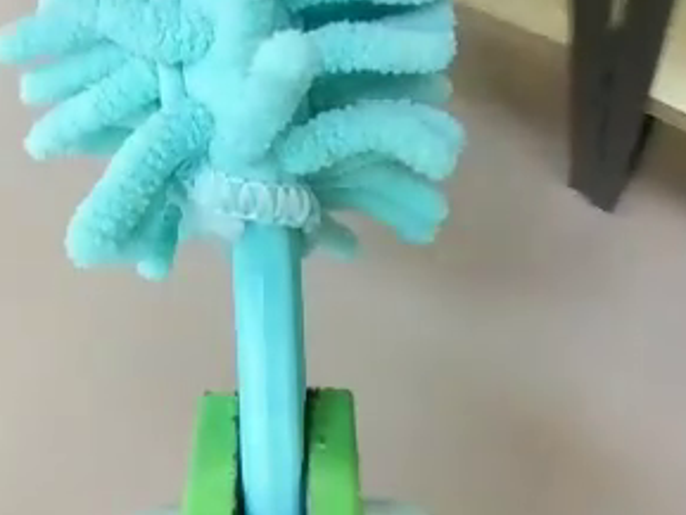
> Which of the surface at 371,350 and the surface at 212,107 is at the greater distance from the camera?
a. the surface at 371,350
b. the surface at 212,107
a
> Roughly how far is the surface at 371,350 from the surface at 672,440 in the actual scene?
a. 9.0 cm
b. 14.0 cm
b
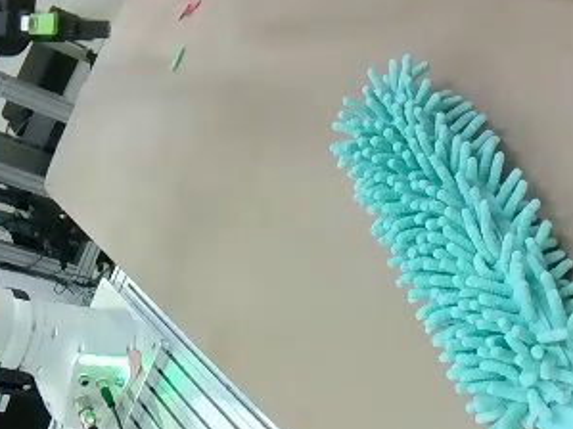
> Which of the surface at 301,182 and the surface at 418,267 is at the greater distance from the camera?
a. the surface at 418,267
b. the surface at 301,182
b
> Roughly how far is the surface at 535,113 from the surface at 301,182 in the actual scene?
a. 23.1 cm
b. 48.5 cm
a
